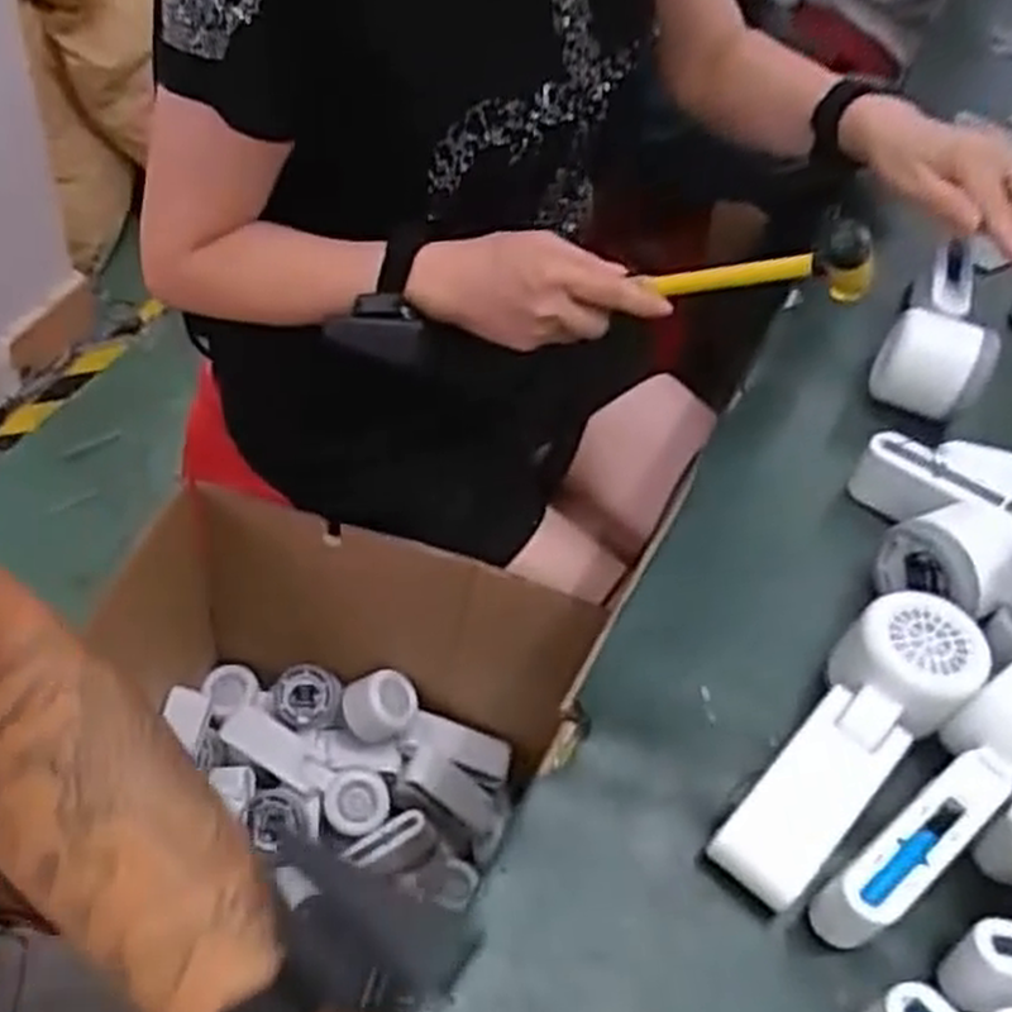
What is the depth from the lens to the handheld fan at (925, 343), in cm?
62.8
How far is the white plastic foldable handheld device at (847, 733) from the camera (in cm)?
45.5
